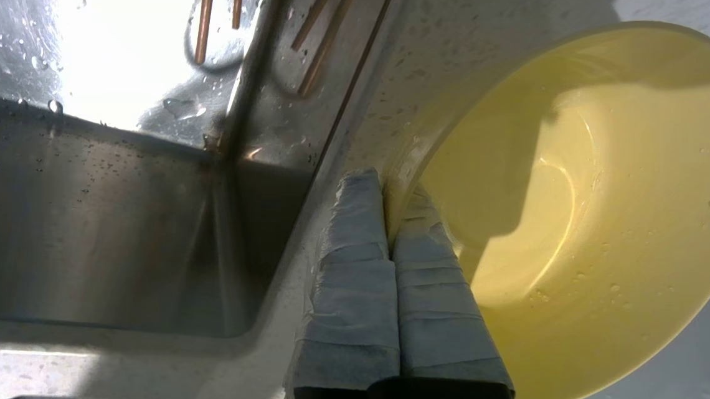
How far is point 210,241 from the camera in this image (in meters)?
0.289

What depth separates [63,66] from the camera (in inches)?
12.13

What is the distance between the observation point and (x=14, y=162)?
279mm

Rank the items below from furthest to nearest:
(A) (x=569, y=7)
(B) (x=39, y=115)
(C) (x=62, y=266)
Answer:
(B) (x=39, y=115), (C) (x=62, y=266), (A) (x=569, y=7)

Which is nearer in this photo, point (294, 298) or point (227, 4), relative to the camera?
point (294, 298)

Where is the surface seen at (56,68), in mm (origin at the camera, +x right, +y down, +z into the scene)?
(-234, -103, 307)

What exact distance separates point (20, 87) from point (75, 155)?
0.227 feet

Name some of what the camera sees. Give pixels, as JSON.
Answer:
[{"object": "yellow-green bowl", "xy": [590, 232]}]

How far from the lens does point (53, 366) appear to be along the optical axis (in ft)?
0.631

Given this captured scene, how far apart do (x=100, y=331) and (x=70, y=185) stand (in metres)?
0.134

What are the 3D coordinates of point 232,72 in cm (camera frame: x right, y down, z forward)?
(-10.6, -11.0, 34.7)

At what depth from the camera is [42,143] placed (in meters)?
0.302

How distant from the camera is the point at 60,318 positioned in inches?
8.01

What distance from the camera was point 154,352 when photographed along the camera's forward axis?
0.208 m

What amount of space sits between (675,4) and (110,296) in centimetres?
31.1

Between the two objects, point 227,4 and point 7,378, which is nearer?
point 7,378

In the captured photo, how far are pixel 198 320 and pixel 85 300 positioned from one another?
6.2 centimetres

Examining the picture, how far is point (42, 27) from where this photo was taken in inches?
11.64
